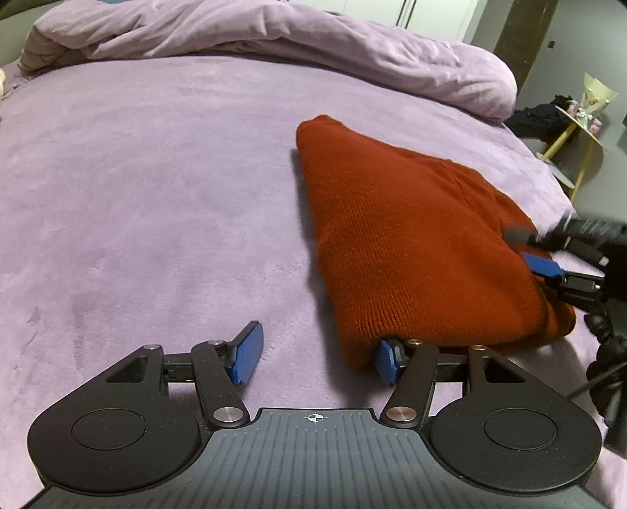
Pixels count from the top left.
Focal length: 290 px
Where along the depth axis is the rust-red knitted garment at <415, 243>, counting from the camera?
6.2 inches
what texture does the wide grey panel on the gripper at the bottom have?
Ridged, with parallel grooves
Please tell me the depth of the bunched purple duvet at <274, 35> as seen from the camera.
21.7 inches
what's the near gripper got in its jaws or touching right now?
The rust-red knitted item
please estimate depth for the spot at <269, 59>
23.4 inches
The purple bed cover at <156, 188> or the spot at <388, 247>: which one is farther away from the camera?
The purple bed cover at <156, 188>
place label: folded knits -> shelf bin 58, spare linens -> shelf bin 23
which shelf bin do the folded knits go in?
Folded knits go in shelf bin 58.
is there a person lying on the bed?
No, nobody there
